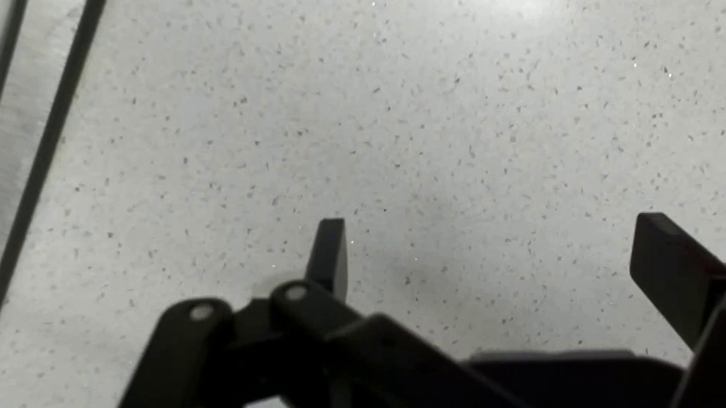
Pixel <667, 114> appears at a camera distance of 0.274 m.
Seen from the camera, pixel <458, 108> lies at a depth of 0.268 m.
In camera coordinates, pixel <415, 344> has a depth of 0.093 m.
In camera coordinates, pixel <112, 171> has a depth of 0.271 m.
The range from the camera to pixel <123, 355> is 0.292 m.
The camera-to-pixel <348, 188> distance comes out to 0.277 m.
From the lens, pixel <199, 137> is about 0.268 m away.
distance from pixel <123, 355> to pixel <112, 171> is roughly 0.098 m
